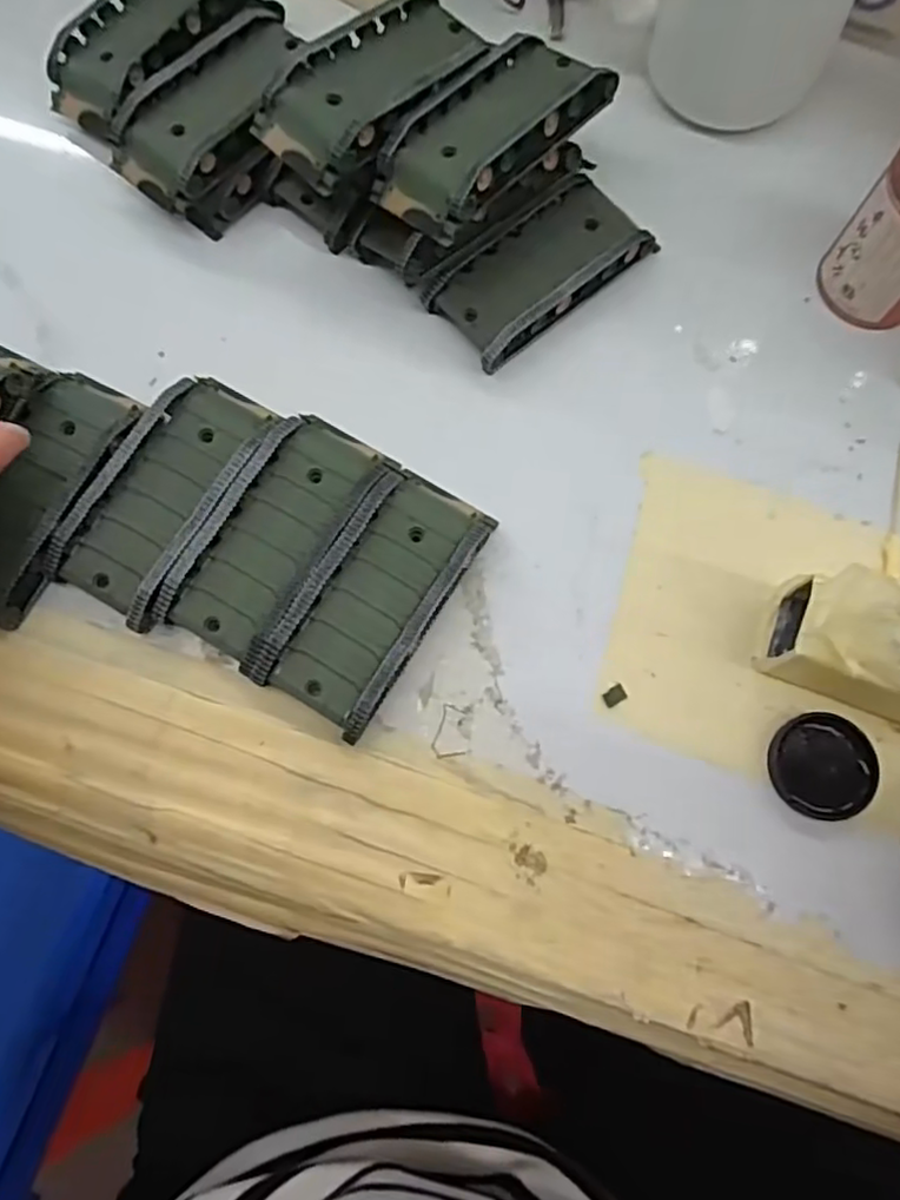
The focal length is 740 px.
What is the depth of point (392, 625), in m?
0.258
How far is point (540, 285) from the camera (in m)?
0.296
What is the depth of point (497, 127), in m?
0.271
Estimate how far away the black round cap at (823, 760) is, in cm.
25.8
